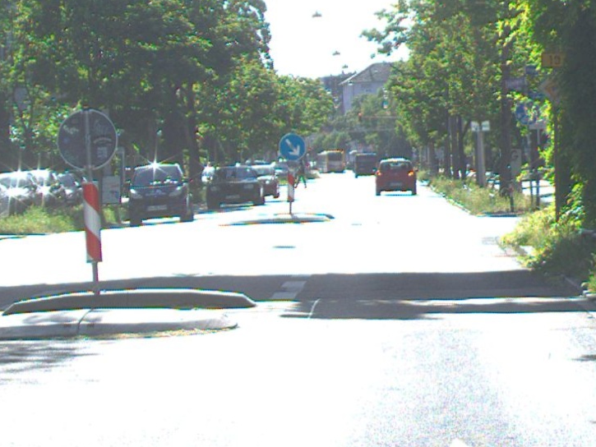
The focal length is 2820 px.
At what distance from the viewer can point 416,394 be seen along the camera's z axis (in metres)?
17.7

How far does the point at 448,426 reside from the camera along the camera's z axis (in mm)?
15609

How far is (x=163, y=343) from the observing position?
904 inches

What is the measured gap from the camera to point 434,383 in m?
18.4

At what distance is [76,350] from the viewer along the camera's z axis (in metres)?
22.1
